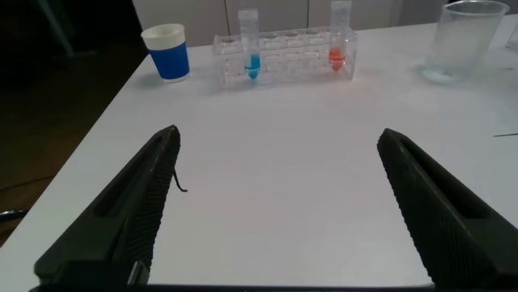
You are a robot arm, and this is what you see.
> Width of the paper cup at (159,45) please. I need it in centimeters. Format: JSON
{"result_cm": 6.2}
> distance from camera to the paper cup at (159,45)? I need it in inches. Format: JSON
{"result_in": 17.9}
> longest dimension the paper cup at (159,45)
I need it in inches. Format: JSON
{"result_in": 4.1}
